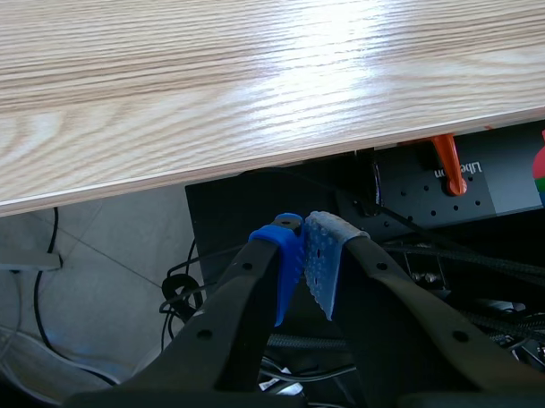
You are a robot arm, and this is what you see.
Input: Is the spot at (x=51, y=269) nearer the camera than the spot at (x=311, y=92), or is it the reverse?
Output: The spot at (x=311, y=92).
Input: Judging by depth only, is the spot at (x=188, y=290) nearer to the viewer than the spot at (x=104, y=34)? True or false?
Output: False.
Input: Judge whether the spot at (x=414, y=205) lies more than 22 inches away from the camera. True or false?
Output: False.
